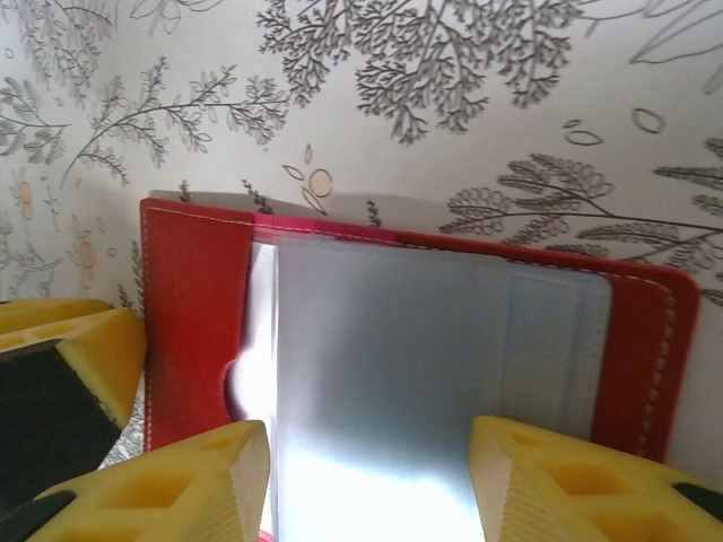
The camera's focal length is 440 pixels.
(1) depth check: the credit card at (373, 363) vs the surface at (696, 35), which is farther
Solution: The credit card at (373, 363).
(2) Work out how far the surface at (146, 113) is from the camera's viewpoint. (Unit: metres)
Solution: 0.150 m.
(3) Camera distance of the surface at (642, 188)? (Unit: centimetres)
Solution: 7.8 cm.
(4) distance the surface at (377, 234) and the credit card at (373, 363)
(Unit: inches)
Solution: 1.2 in.
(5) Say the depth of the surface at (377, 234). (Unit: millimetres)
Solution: 106 mm.
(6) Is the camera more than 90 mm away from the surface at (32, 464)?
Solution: Yes.
